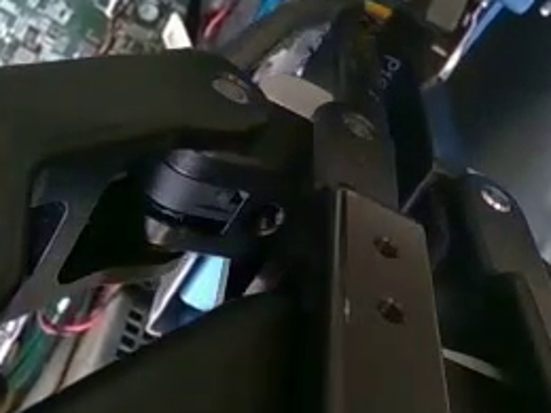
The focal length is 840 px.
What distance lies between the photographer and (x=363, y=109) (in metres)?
0.13

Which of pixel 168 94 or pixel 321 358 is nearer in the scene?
pixel 321 358

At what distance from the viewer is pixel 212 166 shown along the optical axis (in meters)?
0.11

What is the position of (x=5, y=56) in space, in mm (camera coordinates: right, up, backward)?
(-96, 54, -305)

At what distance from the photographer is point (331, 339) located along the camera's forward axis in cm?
8.0

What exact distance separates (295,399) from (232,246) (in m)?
0.04

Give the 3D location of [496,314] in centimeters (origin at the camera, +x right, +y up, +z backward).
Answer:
(2.7, -1.3, -10.2)

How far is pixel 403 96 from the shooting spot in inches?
5.71

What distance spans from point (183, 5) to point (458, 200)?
0.635 ft

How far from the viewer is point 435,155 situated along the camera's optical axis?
132 mm

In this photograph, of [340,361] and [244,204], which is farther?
[244,204]

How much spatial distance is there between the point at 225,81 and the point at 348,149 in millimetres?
19

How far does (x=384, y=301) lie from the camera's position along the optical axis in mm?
87

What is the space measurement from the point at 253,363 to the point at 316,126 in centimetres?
4.6

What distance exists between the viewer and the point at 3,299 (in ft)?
0.24

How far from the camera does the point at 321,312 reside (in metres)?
0.09

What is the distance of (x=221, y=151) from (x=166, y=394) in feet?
0.13

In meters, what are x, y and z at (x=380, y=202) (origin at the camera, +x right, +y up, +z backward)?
(0.014, 0.001, -0.109)

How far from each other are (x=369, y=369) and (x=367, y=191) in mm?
36

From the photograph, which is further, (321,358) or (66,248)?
(66,248)

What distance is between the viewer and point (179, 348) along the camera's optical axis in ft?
0.27
